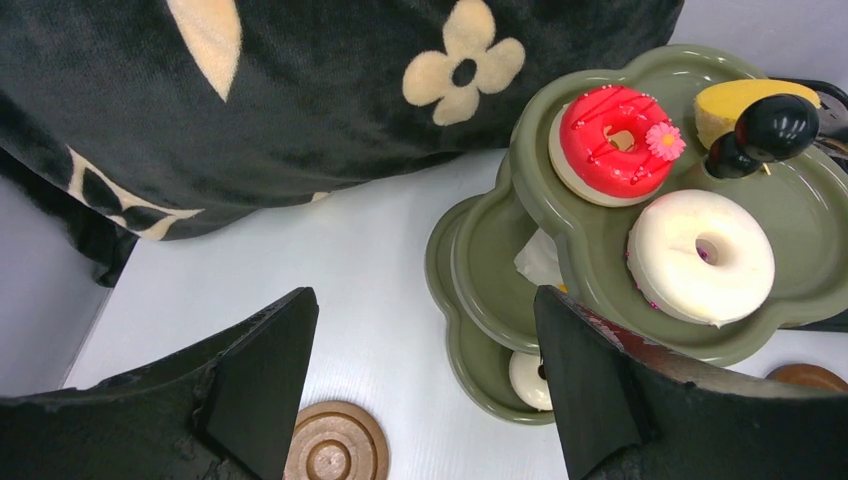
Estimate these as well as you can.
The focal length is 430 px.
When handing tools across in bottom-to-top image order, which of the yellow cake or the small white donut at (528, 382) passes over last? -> the yellow cake
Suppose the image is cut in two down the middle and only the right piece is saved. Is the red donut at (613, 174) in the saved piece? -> yes
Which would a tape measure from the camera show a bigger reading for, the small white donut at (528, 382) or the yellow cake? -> the small white donut
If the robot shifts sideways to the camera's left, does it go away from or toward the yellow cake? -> away from
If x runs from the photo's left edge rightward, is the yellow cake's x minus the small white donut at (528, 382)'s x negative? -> no
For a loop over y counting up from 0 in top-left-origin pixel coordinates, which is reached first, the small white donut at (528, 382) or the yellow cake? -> the yellow cake
